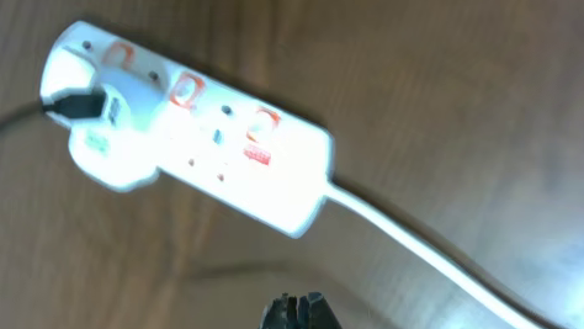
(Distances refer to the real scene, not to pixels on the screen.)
What's the straight distance from the spot at (271, 258) over to the spot at (136, 33)? No need to be exact. Reply in plain English.
Close to 18cm.
What's the straight distance from the spot at (62, 328) over to the spot at (101, 240)? No need to be exact. Reply in plain English.
Close to 9cm.
What's the straight distance from the spot at (64, 127) over to the spot at (445, 266)? No need to be exact. Reply in plain English.
Close to 29cm.
Is the camera more than 16cm away from the spot at (445, 266)?
yep
what is distance of the spot at (62, 328) to the camera
No need to be exact. Reply in plain English.
The spot at (62, 328) sits about 33cm away.
